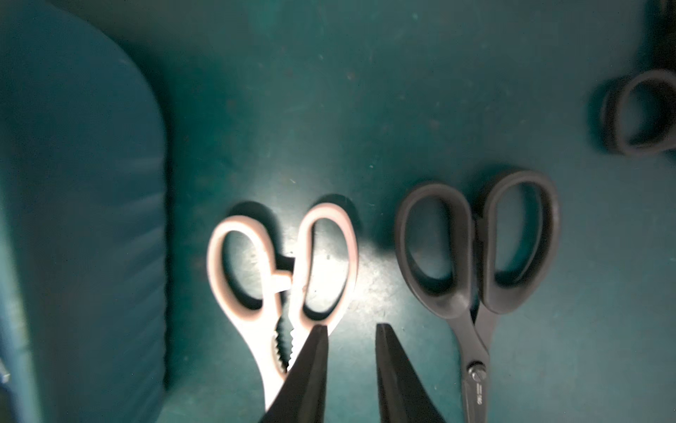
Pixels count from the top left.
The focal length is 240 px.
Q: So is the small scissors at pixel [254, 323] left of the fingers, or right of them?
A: Going by the photo, left.
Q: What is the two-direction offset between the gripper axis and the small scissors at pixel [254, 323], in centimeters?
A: Shift 4.7 centimeters to the left and 2.1 centimeters down.
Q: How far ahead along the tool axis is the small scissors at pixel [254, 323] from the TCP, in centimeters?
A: About 2.6 centimeters, forward only.
